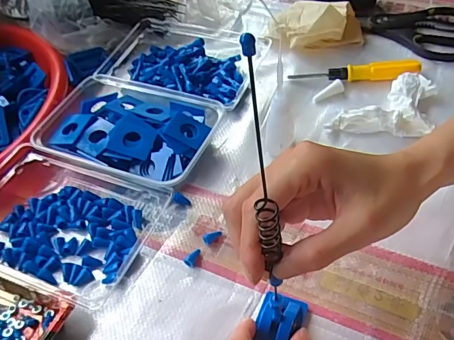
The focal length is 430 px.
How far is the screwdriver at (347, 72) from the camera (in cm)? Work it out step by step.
Edge pixels: (287, 76), (421, 68)
Actual span across the line of sight ≈ 14.8 cm
Span in pixels = √((421 − 287)² + (76 − 68)²) = 134 px
Distance = focal length × actual span ÷ span in pixels = 430 × 14.8 ÷ 134 = 47.5 cm
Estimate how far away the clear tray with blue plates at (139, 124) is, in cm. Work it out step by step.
Edge pixels: (54, 111), (205, 150)
Actual span across the line of sight ≈ 15.6 cm
Span in pixels = √((205 − 54)² + (150 − 111)²) = 156 px
Distance = focal length × actual span ÷ span in pixels = 430 × 15.6 ÷ 156 = 43.0 cm
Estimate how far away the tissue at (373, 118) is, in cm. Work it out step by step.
Edge pixels: (323, 124), (430, 131)
Actual span across the line of sight ≈ 11.0 cm
Span in pixels = √((430 − 323)² + (131 − 124)²) = 107 px
Distance = focal length × actual span ÷ span in pixels = 430 × 11.0 ÷ 107 = 44.2 cm
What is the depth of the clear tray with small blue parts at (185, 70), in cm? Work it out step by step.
Edge pixels: (115, 48), (248, 84)
Actual span across the line of sight ≈ 16.0 cm
Span in pixels = √((248 − 115)² + (84 − 48)²) = 138 px
Distance = focal length × actual span ÷ span in pixels = 430 × 16.0 ÷ 138 = 49.9 cm
